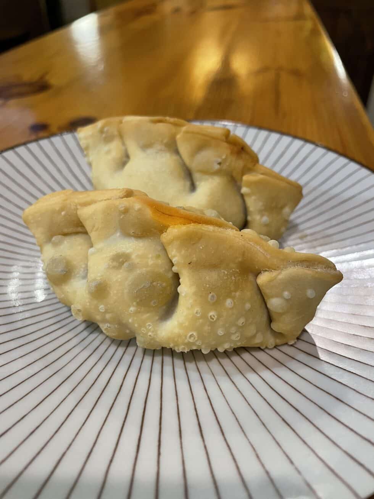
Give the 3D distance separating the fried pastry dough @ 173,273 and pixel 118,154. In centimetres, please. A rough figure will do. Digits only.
6

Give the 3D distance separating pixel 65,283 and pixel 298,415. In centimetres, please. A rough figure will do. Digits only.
8

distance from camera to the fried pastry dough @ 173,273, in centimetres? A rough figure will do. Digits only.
18

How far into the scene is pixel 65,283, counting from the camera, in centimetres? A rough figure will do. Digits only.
19

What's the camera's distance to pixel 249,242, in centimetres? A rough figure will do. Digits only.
18

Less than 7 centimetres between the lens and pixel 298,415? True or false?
False

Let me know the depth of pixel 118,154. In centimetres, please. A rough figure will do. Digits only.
22

